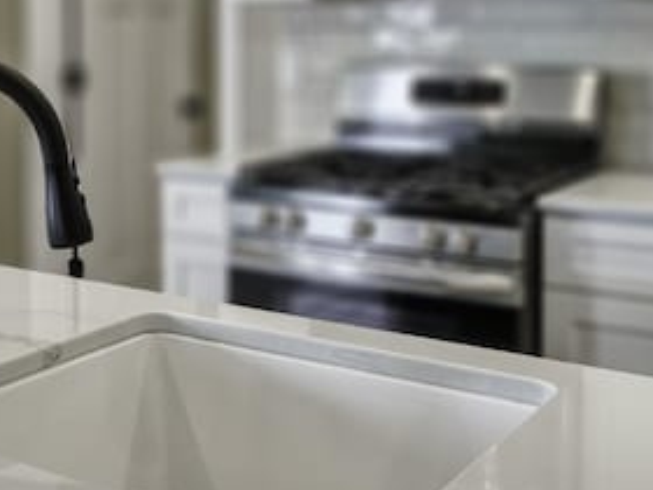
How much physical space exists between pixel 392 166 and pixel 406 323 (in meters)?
0.54

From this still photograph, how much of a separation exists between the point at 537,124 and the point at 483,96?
6.9 inches

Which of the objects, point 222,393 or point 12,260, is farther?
point 12,260

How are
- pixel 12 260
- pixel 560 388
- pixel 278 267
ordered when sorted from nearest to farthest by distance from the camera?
pixel 560 388 < pixel 278 267 < pixel 12 260

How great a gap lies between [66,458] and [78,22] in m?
3.64

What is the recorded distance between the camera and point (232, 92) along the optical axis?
4.20 metres

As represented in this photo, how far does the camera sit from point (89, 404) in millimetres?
1571

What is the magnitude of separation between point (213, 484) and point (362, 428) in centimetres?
24

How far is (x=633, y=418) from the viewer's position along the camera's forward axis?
1.35m

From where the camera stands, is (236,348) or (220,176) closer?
(236,348)

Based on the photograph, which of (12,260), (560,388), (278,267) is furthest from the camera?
(12,260)

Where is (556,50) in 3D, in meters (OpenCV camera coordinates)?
(0.62, -0.53, 3.70)

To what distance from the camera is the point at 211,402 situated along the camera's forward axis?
65.7 inches

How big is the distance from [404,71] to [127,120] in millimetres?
1757

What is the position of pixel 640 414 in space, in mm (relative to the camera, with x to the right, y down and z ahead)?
(315, 172, 1361)

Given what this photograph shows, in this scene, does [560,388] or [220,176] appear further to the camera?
[220,176]

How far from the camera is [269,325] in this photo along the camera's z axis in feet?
5.48

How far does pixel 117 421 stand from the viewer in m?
1.61

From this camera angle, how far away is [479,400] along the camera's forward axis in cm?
148

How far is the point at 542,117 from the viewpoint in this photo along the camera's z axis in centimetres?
366

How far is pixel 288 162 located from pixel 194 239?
0.34 meters

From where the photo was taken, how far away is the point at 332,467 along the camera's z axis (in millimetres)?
1571

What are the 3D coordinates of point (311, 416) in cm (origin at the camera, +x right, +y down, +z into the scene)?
(-2, 21, 158)
